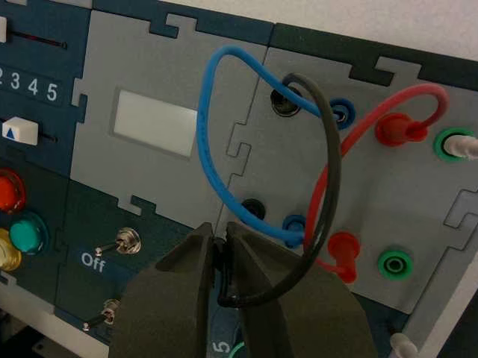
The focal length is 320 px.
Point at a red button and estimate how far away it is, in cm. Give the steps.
Pixel: (5, 186)
Endpoints: (5, 168), (5, 212)
Span in the image = 212 - 168 = 44 px
True span: about 2.9 cm
Distance = focal length * true span / span in the image = 320 * 2.9 / 44 = 21.1 cm
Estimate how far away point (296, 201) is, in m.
0.152
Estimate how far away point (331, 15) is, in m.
0.133
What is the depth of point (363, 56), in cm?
13.1
